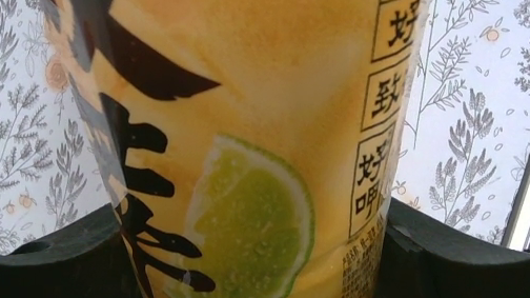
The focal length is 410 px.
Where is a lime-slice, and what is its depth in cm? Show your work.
Location: (249, 220)
Edges: (187, 218), (309, 253)
Size in the image = √((309 − 187)² + (253 − 218)²) = 127 px
Real size ≈ 2.2 cm
Depth = focal length × real size / size in the image = 410 × 2.2 / 127 = 7.1 cm
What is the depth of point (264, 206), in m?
0.07
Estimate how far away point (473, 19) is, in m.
0.28
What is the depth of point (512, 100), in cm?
27.8
